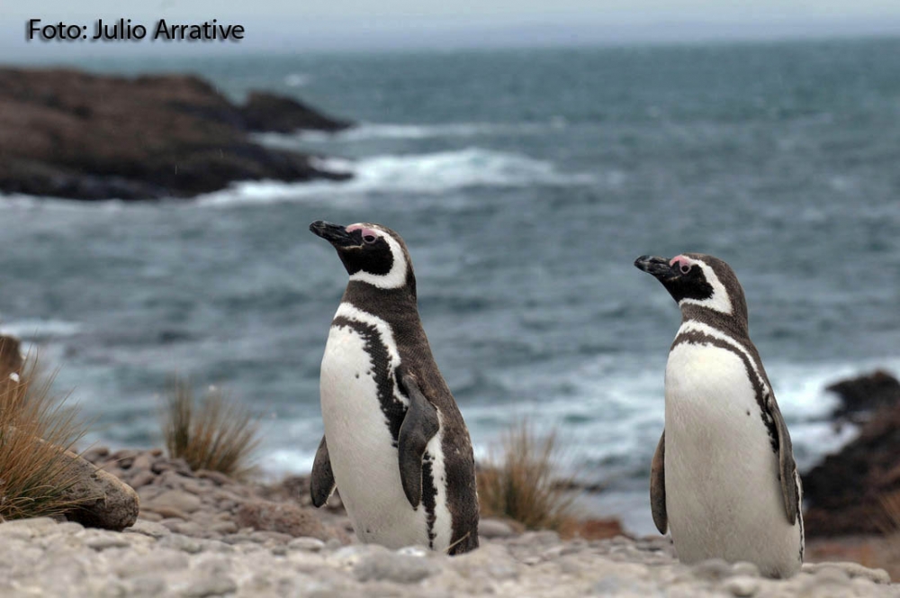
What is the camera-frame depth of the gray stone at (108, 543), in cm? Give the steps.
Edges: (85, 543), (130, 543)
True size across the view ~ 16.9 cm
Size in the image = 130 - 85 = 45 px
Focal length ~ 2310 px
Distance = focal length * true size / size in the image = 2310 * 16.9 / 45 = 867.5 cm
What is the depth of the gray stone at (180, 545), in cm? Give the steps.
Edges: (160, 538), (201, 549)
True size across the view ~ 16.8 cm
Size in the image = sqrt((201 - 160)**2 + (549 - 538)**2) = 42 px
Distance = focal length * true size / size in the image = 2310 * 16.8 / 42 = 924.0 cm
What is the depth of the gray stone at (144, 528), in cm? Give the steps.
Edges: (133, 525), (170, 533)
True size across the view ~ 18.8 cm
Size in the image = sqrt((170 - 133)**2 + (533 - 525)**2) = 38 px
Distance = focal length * true size / size in the image = 2310 * 18.8 / 38 = 1142.8 cm
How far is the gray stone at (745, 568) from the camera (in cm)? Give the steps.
Edges: (731, 568), (757, 570)
True size across the view ~ 10.0 cm
Size in the image = sqrt((757 - 731)**2 + (570 - 568)**2) = 26 px
Distance = focal length * true size / size in the image = 2310 * 10.0 / 26 = 888.5 cm
